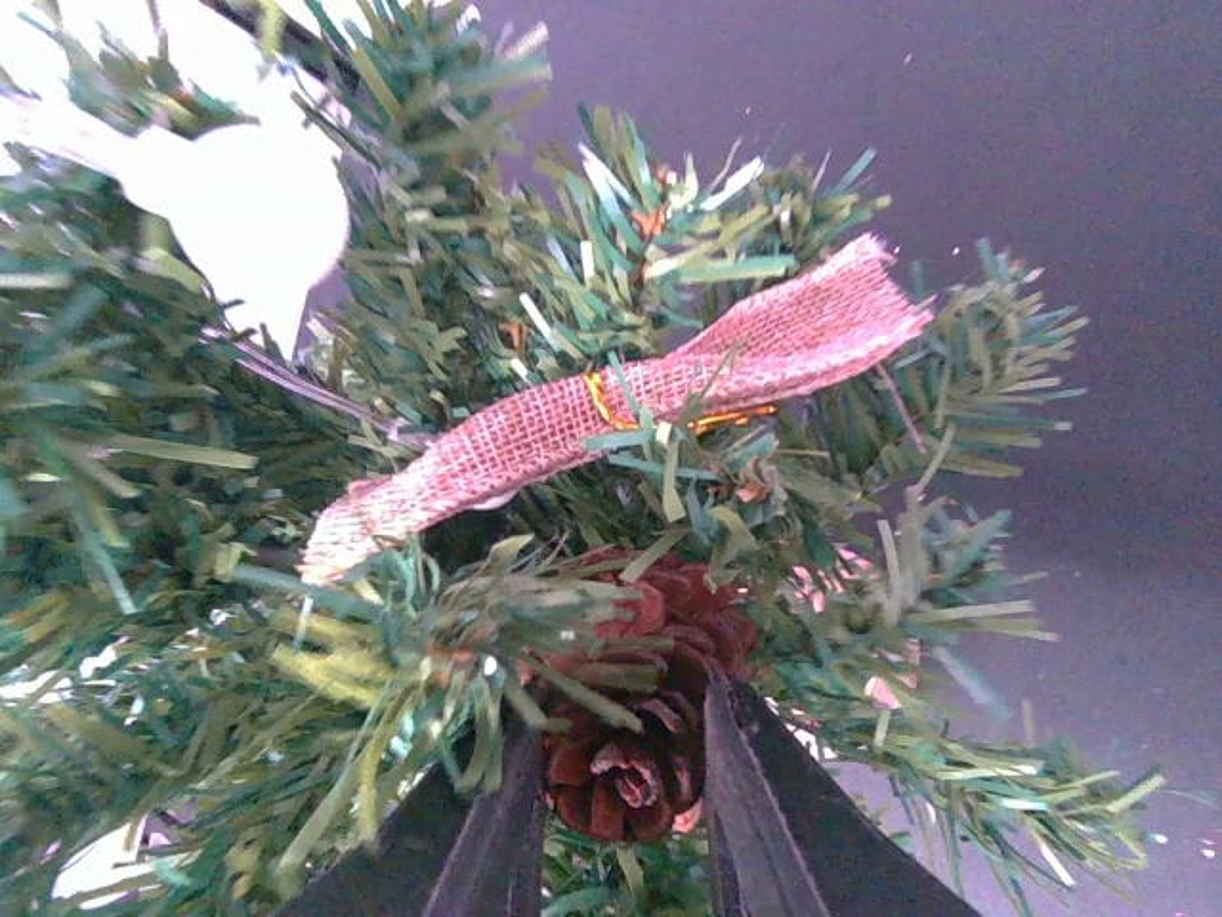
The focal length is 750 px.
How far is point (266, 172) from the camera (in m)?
0.069
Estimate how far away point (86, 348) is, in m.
0.079
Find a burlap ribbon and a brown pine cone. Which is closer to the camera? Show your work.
Burlap ribbon: pixel (804, 335), depth ≈ 13.2 cm
Brown pine cone: pixel (621, 784), depth ≈ 9.7 cm
Comparison: 9.7 < 13.2
Closer: brown pine cone
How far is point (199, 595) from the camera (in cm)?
12.5
